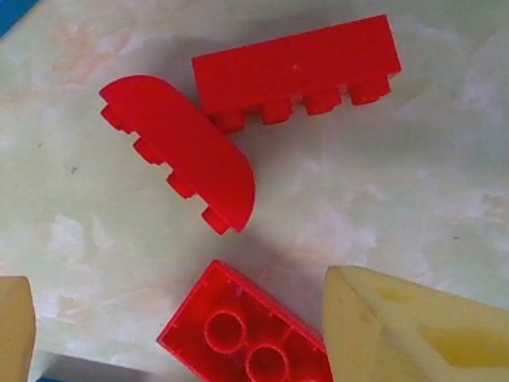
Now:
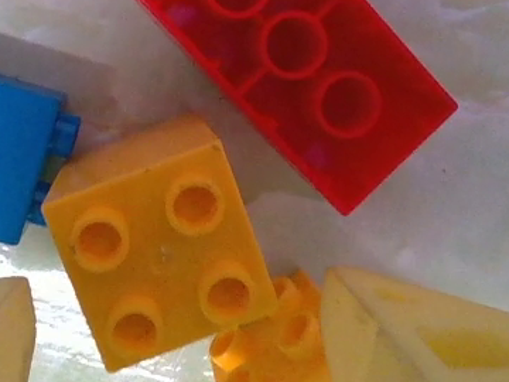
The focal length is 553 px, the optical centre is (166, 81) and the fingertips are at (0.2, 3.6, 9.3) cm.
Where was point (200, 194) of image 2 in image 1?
out of view
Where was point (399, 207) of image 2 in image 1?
out of view
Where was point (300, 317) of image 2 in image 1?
out of view
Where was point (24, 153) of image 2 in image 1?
out of view
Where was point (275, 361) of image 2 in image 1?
out of view
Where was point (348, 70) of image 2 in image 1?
[305, 377]
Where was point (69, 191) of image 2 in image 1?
out of view
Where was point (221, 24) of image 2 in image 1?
[220, 356]
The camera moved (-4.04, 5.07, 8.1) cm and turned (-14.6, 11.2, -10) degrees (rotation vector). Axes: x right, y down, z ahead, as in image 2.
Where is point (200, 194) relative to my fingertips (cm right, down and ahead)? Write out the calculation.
Same point in image 1: out of view, so can't triangulate
Depth by eye ≈ 9.2 cm
Right of the camera = (x - centre x) * depth / focal length = (200 - 166) * 9.2 / 553 = 0.6 cm
Down from the camera = (y - centre y) * depth / focal length = (194 - 81) * 9.2 / 553 = 1.9 cm
Offset = (right, down, depth) - fingertips = (0.6, 1.9, 9.2) - (0.2, 3.6, 9.3) = (0.4, -1.7, -0.1) cm
If I closed now, would that point be between the fingertips? maybe
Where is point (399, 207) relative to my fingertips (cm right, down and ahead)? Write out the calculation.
Same point in image 1: out of view, so can't triangulate
Depth by eye ≈ 13.4 cm
Right of the camera = (x - centre x) * depth / focal length = (399 - 166) * 13.4 / 553 = 5.6 cm
Down from the camera = (y - centre y) * depth / focal length = (207 - 81) * 13.4 / 553 = 3.1 cm
Offset = (right, down, depth) - fingertips = (5.6, 3.1, 13.4) - (0.2, 3.6, 9.3) = (5.4, -0.5, 4.1) cm
If I closed now, would that point be between the fingertips? no
